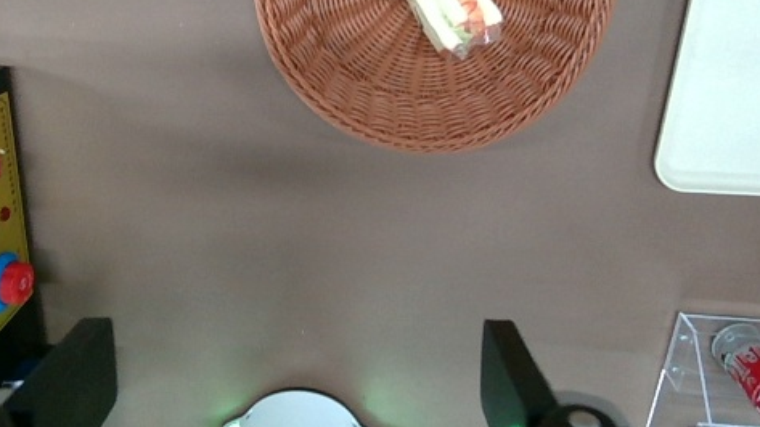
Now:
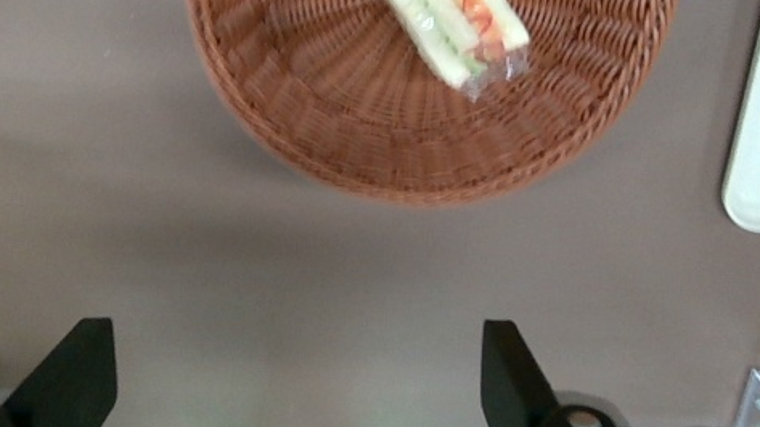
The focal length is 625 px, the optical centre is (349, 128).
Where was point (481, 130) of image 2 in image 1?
[468, 97]
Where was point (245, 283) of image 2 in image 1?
[273, 219]
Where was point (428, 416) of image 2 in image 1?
[415, 343]
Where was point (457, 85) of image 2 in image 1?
[449, 50]
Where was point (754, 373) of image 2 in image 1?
[681, 315]
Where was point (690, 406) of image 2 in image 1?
[629, 342]
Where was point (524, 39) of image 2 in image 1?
[499, 19]
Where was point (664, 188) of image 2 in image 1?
[609, 155]
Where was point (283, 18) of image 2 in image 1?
[322, 3]
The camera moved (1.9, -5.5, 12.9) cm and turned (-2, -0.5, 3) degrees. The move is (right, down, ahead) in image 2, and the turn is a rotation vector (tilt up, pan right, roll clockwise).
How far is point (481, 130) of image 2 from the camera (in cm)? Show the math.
In image 1: (468, 97)
Lens distortion: small
Without the rotation = (468, 97) rotated by (2, 0.5, -3) degrees = (472, 69)
Parallax in y = 69 - 130 = -61 px
Pixels from centre = 69 - 128 = -59 px
Depth = (focal length * move down - pixels from centre * move ahead) / parallax = (625 * (-5.5) - (-59) * 12.9) / (-61) = (-3437.5 - (-761.1)) / (-61) = -2676.4 / (-61) = 43.9 cm
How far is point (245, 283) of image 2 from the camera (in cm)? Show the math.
In image 1: (273, 219)
Lens distortion: small
Without the rotation = (273, 219) rotated by (2, 0.5, -3) degrees = (283, 200)
Parallax in y = 200 - 283 = -83 px
Pixels from centre = 200 - 128 = 72 px
Depth = (focal length * move down - pixels from centre * move ahead) / parallax = (625 * (-5.5) - 72 * 12.9) / (-83) = (-3437.5 - 928.8) / (-83) = -4366.3 / (-83) = 52.6 cm
